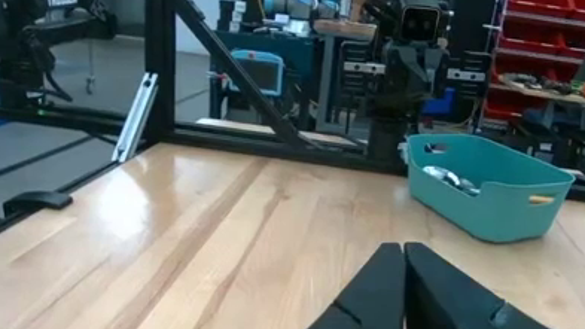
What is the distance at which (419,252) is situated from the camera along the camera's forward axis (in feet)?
0.316

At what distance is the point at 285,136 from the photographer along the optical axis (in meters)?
0.771

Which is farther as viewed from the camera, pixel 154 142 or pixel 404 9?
pixel 154 142

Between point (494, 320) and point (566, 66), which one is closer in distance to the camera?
point (494, 320)

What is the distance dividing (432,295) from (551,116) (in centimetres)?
349.2

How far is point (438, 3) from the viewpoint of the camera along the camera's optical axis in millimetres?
562

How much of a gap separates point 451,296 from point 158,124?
2.481ft

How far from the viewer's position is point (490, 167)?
67.4 cm

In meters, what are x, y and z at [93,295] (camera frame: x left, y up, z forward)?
(0.155, -0.103, 0.399)

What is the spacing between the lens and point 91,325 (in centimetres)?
36.5

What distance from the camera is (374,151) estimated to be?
75.2cm

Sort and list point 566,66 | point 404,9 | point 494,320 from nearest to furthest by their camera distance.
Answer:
1. point 494,320
2. point 404,9
3. point 566,66

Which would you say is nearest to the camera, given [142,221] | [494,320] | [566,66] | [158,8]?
[494,320]

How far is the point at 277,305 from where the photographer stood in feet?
1.315

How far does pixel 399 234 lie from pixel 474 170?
0.220m

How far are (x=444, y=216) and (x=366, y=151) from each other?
0.205 m

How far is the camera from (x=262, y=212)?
57.3 centimetres

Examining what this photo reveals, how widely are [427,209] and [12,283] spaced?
45.2 cm

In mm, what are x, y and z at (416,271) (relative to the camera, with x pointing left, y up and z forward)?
(-23, -20, 87)

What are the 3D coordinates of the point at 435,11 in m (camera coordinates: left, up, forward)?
(-0.171, 0.183, 0.561)

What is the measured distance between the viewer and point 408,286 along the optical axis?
3.38 inches

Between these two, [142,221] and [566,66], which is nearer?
[142,221]

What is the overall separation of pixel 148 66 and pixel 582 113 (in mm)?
3251
